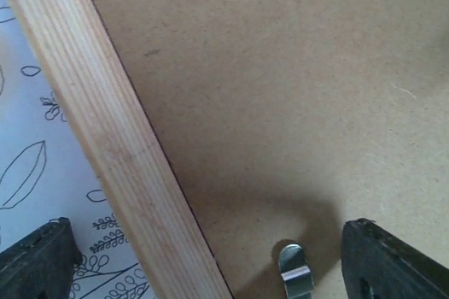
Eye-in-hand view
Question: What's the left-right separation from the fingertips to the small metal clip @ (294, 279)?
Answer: 0.9 in to the right

